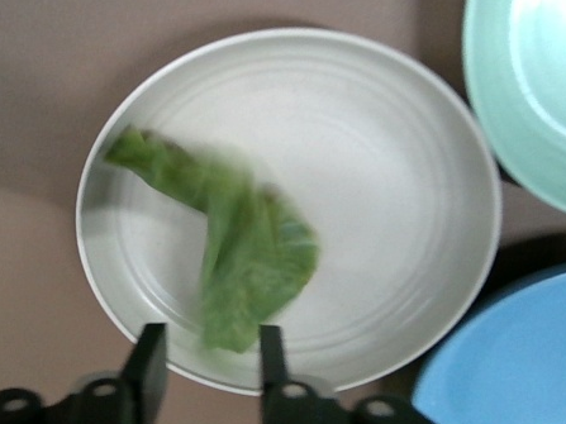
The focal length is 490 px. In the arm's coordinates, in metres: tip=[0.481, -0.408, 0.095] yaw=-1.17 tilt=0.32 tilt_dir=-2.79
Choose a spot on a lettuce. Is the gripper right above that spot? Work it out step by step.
Lettuce: pixel (236, 253)
Spot straight below the gripper: (221, 254)
Gap right in the picture ≈ 0.007 m
Gap up in the picture ≈ 0.001 m
Picture right, in the arm's axes = (cos(yaw), sin(yaw)) = (cos(-1.17), sin(-1.17)) = (0.390, -0.921)
Picture up, in the arm's axes = (-sin(yaw), cos(yaw)) = (0.921, 0.390)
Move = gap right × picture right + gap up × picture up = 0.007 × (0.390, -0.921) + 0.001 × (0.921, 0.390) = (0.004, -0.006) m
New position = tip + move = (0.481, -0.408) + (0.004, -0.006) = (0.485, -0.414) m
Length of the move = √(0.004² + (-0.006)²) = 0.007 m
Lined up (within 0.02 m)? 0.007 < 0.02, so yes
